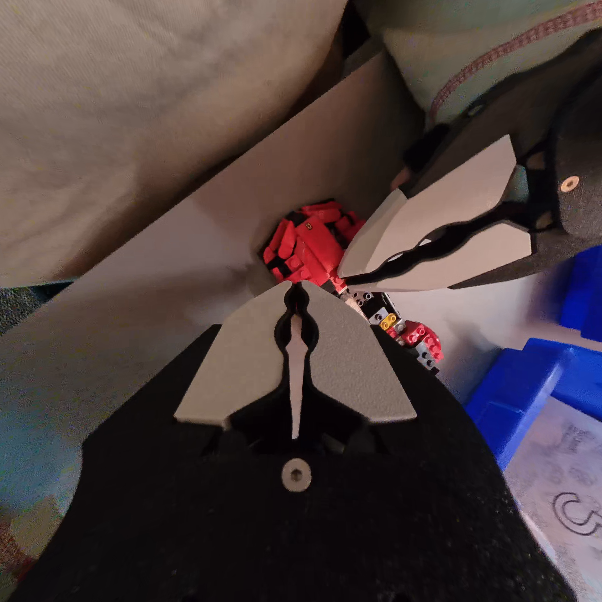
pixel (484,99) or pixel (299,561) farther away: Pixel (484,99).
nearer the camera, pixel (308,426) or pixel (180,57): Pixel (180,57).
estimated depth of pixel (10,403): 13 cm.
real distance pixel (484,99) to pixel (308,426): 20 cm.
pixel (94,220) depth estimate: 14 cm.
